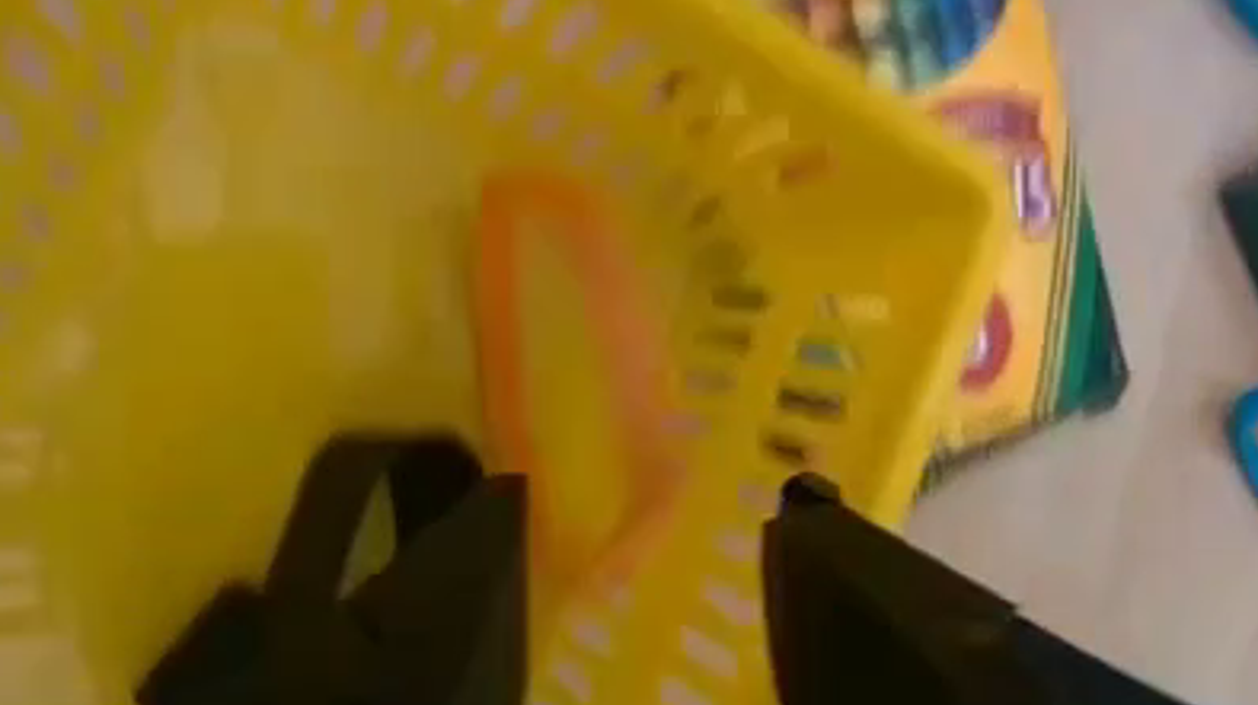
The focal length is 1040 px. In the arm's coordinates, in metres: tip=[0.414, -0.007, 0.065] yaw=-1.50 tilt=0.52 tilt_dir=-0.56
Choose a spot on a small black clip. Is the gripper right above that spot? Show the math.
Small black clip: pixel (349, 524)
Going straight down, the gripper lands at: (501, 485)
Offset right in the image ≈ -0.025 m
Offset up in the image ≈ -0.004 m
Image right, in the arm's axes = (cos(yaw), sin(yaw)) = (cos(-1.50), sin(-1.50)) = (0.071, -0.997)
Image up, in the arm's axes = (-sin(yaw), cos(yaw)) = (0.997, 0.071)
Move = offset right * image right + offset up * image up = -0.025 * (0.071, -0.997) + (-0.004) * (0.997, 0.071) = (-0.006, 0.025) m
New position = tip + move = (0.414, -0.007) + (-0.006, 0.025) = (0.408, 0.018) m
Distance to move = sqrt((-0.006)^2 + 0.025^2) = 0.026 m
Lined up (within 0.02 m)? 0.026 >= 0.02, so no
